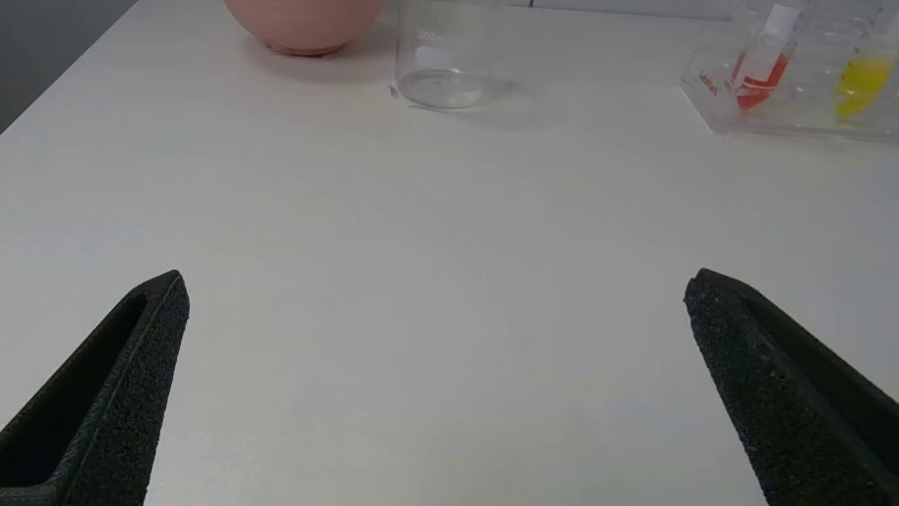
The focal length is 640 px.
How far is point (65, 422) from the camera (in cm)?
8.5
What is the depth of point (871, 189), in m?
0.41
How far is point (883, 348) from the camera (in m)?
0.31
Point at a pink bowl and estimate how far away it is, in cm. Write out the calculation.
Position in the image: (307, 2)
Endpoints: (227, 7), (382, 7)
Size in pixels = 382 − 227 = 155 px
Physical size ≈ 11.9 cm
Depth = focal length × physical size / size in pixels = 640 × 11.9 / 155 = 49.1 cm
